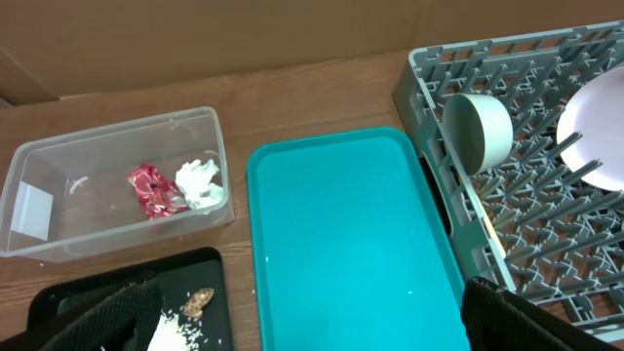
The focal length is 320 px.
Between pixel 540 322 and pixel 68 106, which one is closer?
pixel 540 322

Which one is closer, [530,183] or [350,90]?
[530,183]

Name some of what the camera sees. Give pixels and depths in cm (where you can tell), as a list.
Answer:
- clear tub [115, 174]
- rice [180, 327]: 45.6 cm
- black tray [200, 268]: 49.3 cm
- teal tray [341, 234]: 51.5 cm
- white napkin [197, 182]: 51.3 cm
- red wrapper [151, 188]: 51.3 cm

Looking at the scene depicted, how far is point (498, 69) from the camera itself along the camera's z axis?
63.8 cm

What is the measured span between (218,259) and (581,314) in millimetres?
537

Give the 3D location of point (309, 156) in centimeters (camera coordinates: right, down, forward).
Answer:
(-0.6, -3.7, 58.4)

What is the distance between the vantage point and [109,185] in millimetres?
564

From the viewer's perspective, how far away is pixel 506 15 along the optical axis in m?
0.675

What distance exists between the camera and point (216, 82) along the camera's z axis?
68.1cm

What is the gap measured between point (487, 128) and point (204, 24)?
51.7cm

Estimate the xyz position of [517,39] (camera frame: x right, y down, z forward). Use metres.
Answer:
(0.380, -0.255, 0.582)

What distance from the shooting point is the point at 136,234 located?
0.457 metres

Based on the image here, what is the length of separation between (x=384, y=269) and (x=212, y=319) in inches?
10.53

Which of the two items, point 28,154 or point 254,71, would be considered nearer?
point 28,154

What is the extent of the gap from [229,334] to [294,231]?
0.178 metres

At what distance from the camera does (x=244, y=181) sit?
0.567 m

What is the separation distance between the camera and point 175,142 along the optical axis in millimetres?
562

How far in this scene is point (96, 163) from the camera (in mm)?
554
